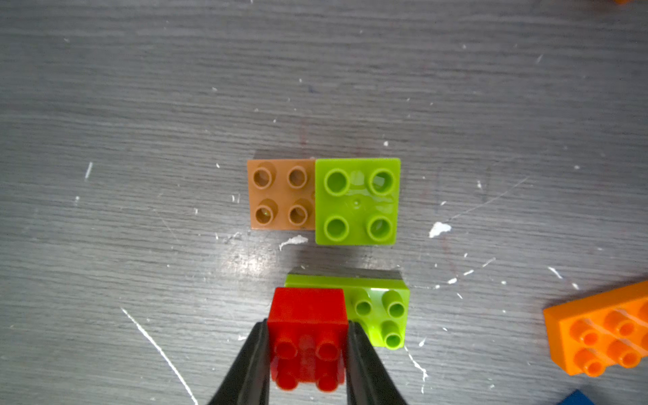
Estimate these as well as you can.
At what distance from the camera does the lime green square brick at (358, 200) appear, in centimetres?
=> 8.4 centimetres
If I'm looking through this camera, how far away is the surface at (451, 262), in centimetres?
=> 11.6 centimetres
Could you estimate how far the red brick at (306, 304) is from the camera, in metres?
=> 0.095 metres
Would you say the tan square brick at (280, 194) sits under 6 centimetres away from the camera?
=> no
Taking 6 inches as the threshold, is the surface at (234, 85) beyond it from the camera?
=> no
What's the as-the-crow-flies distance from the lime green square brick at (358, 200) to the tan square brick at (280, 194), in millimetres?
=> 38 millimetres
